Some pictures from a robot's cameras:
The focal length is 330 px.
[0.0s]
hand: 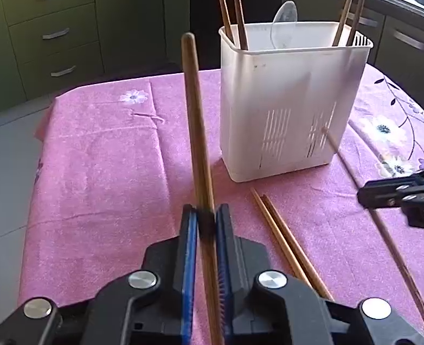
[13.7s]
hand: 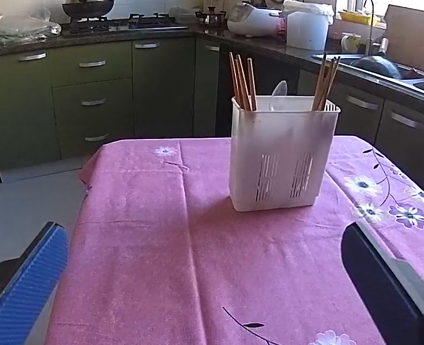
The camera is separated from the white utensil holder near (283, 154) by 44.2 cm.
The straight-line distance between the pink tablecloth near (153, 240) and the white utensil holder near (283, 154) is 20.6 cm.
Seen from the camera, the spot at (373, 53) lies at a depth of 133.2 cm.
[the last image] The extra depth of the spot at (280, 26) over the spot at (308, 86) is 40.0 cm.
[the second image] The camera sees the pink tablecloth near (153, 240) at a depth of 42.2 cm.
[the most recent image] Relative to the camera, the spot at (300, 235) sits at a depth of 44.4 cm.
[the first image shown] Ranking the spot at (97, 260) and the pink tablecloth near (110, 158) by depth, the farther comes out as the pink tablecloth near (110, 158).
